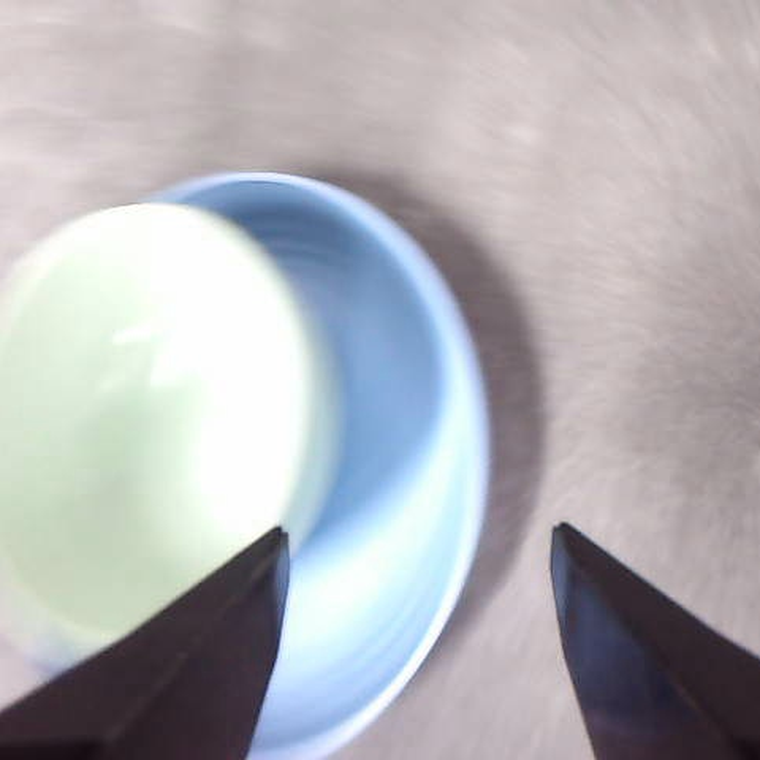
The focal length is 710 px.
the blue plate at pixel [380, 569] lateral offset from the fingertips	12 mm left.
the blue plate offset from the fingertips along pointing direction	85 mm.
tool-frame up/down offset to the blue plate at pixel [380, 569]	67 mm down.
